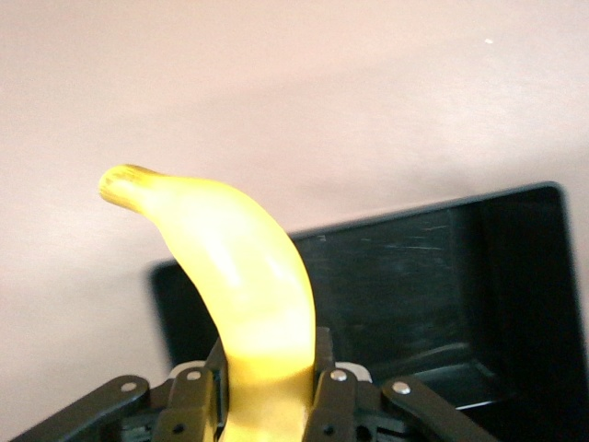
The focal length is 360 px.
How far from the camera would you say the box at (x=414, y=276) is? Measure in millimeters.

362 millimeters

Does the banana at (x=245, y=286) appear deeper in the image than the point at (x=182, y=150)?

nope

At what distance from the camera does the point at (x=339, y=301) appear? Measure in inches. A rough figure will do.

14 inches

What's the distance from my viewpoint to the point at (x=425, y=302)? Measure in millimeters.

364 millimeters

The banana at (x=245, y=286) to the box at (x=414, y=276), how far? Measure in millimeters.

282 millimeters

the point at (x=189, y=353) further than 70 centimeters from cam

nope

